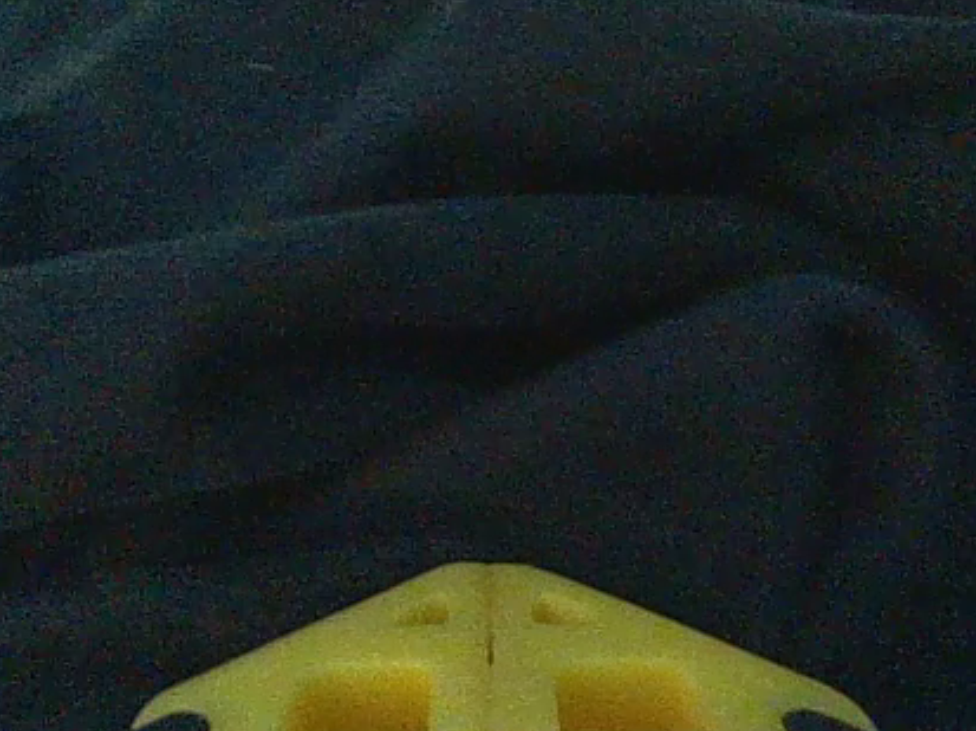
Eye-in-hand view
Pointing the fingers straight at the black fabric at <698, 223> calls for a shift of 26 mm right and 25 mm up.
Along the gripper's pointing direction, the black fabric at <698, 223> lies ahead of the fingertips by 41 mm.
